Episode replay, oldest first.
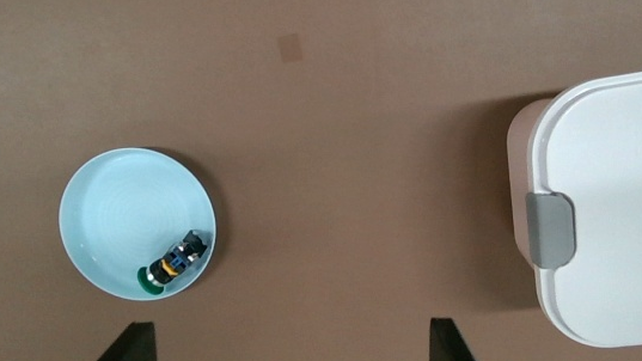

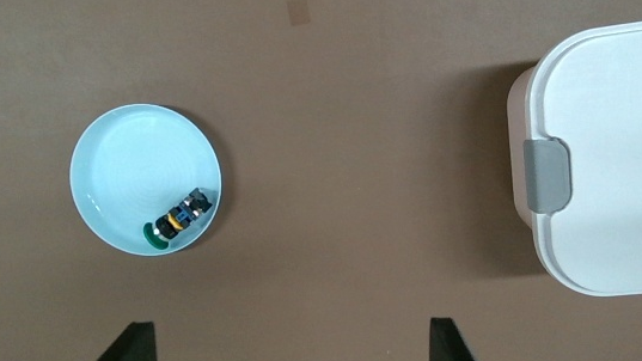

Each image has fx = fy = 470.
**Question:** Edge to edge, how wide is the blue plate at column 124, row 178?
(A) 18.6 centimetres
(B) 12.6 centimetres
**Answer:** A

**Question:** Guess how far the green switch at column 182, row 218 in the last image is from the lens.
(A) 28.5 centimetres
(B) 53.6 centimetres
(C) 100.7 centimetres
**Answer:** B

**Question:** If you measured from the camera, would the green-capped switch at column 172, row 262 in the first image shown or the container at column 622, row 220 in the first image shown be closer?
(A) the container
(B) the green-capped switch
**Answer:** A

